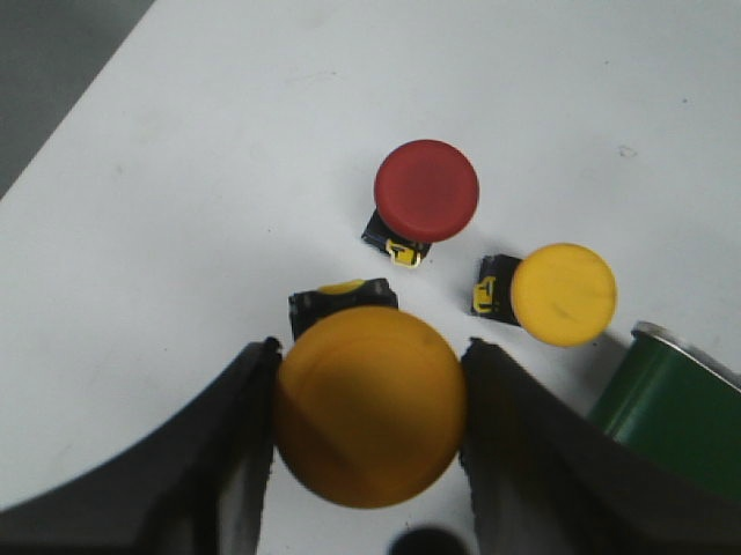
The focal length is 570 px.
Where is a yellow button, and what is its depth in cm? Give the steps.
Location: (368, 416)
Edges: (369, 306), (369, 507)
Span in pixels = 507 - 306 = 201 px
True span: about 3.9 cm
Depth = focal length * true span / span in pixels = 570 * 3.9 / 201 = 11.1 cm
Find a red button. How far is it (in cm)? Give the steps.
Location: (425, 191)
Edges: (374, 191), (477, 191)
Span in pixels = 477 - 374 = 103 px
True span: about 3.7 cm
Depth = focal length * true span / span in pixels = 570 * 3.7 / 103 = 20.5 cm
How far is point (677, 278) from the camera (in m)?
0.29
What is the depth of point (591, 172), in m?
0.29
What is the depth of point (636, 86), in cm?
29.3
